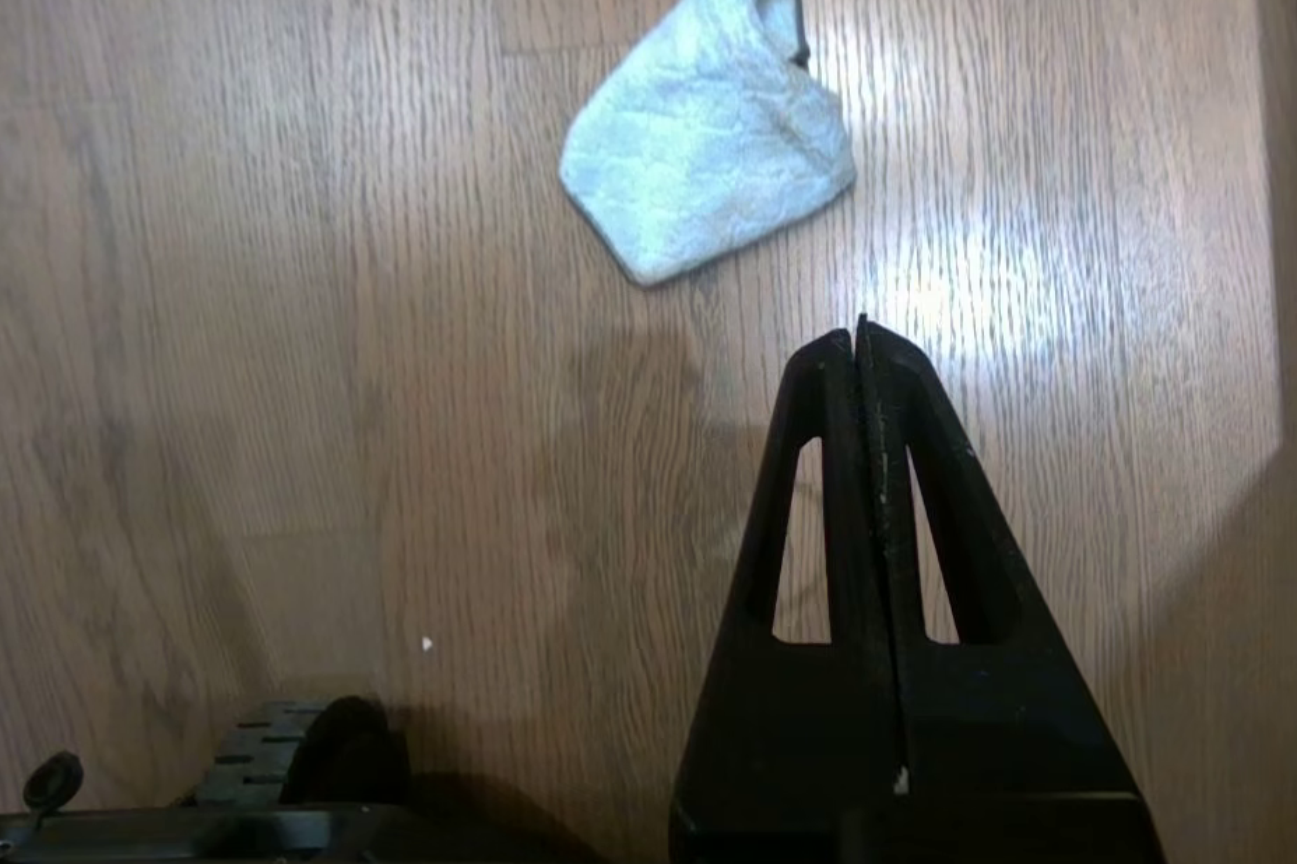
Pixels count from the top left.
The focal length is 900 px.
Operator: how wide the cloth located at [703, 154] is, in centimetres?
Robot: The width across the cloth located at [703, 154] works out to 16.4 cm.
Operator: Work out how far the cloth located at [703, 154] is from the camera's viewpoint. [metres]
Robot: In this image, the depth of the cloth located at [703, 154] is roughly 0.532 m.
